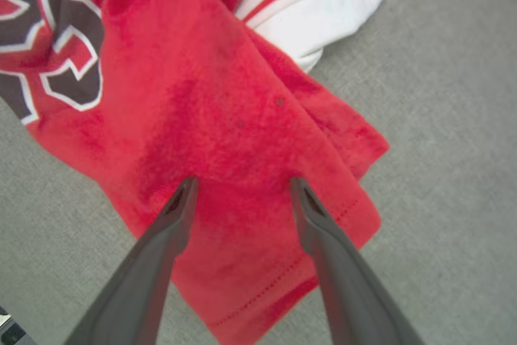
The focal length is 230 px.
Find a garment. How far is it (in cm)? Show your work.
Pixel: (149, 90)
Endpoints: (98, 183), (259, 36)
Apparent size = sqrt((259 - 98)**2 + (183 - 36)**2) = 218 px
True size ~ 10.2 cm
Depth = focal length * true size / apparent size = 230 * 10.2 / 218 = 10.8 cm
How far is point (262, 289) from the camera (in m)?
0.124
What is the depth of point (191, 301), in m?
0.127
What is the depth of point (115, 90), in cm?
10.7
